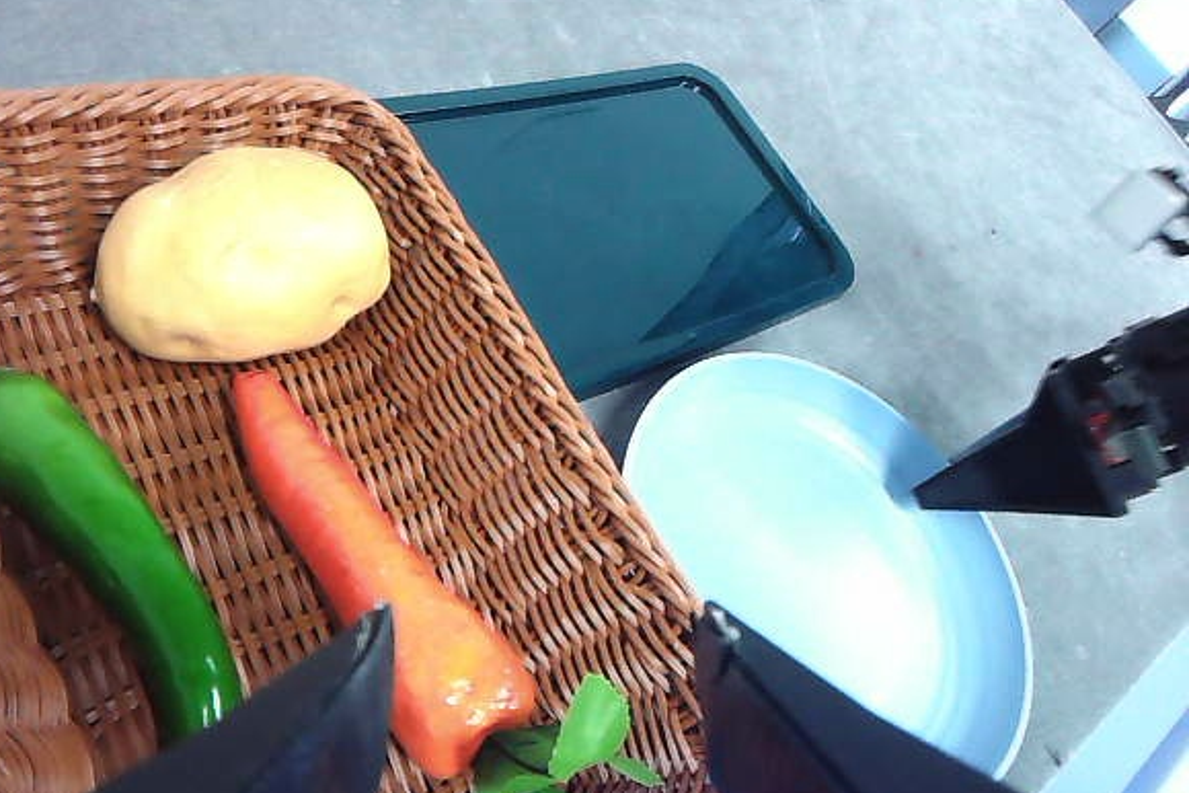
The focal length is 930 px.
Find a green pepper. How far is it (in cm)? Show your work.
Position in the image: (23, 436)
Opposite edges: (53, 545), (134, 485)
Apparent span = √((134 - 53)² + (545 - 485)²) = 101 px
Physical span ≈ 2.6 cm
Depth = focal length · physical span / apparent span = 930 · 2.6 / 101 = 23.9 cm
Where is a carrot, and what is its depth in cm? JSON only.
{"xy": [307, 467], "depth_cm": 28.7}
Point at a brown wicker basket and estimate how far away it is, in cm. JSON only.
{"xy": [452, 409], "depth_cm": 32.8}
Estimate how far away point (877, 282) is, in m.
0.536
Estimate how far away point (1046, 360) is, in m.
0.571
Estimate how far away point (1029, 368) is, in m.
0.558
